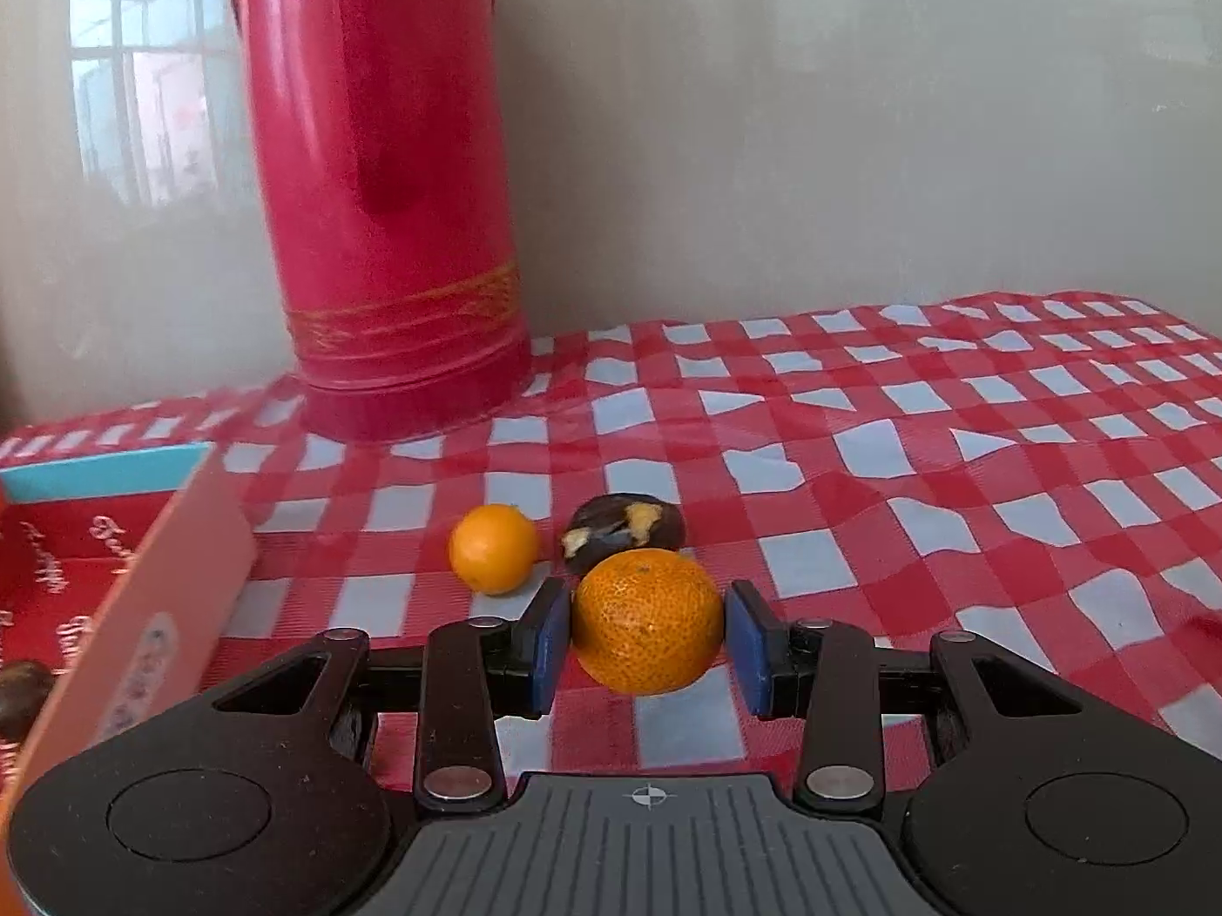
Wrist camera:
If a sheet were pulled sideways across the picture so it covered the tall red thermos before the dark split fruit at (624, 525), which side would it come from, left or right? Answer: left
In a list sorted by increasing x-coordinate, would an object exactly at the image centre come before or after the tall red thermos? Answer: after
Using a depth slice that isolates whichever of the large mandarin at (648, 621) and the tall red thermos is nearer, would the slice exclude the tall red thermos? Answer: yes
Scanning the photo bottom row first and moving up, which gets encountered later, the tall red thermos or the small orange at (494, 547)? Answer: the tall red thermos
